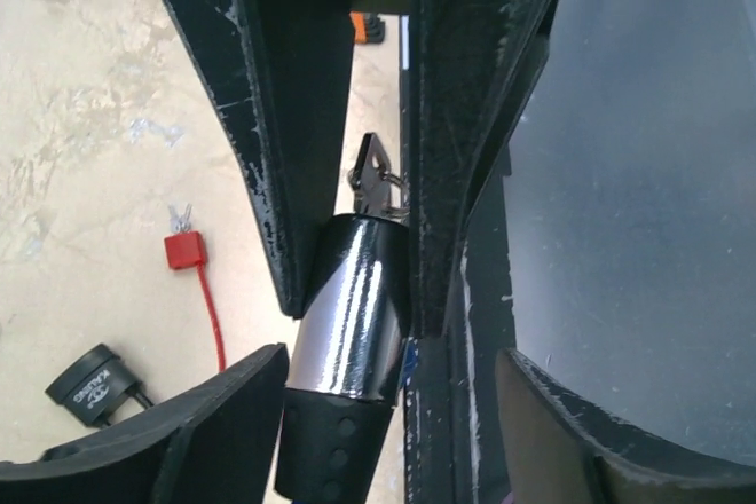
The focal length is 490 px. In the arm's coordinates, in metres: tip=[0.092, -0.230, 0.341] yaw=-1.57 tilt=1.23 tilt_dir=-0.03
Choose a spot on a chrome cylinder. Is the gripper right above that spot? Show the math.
Chrome cylinder: at (346, 359)
Spot straight below the gripper: (390, 357)
Gap right in the image ≈ -0.011 m
Gap up in the image ≈ -0.012 m
Image right, in the arm's axes = (cos(yaw), sin(yaw)) = (cos(-1.57), sin(-1.57)) = (0.001, -1.000)
Image up, in the arm's axes = (-sin(yaw), cos(yaw)) = (1.000, 0.001)
Move = gap right * image right + gap up * image up = -0.011 * (0.001, -1.000) + (-0.012) * (1.000, 0.001) = (-0.012, 0.011) m
New position = tip + move = (0.092, -0.230) + (-0.012, 0.011) = (0.080, -0.219) m
Length of the move = sqrt((-0.012)^2 + 0.011^2) = 0.016 m
Lined up (within 0.02 m)? 0.016 < 0.02, so yes
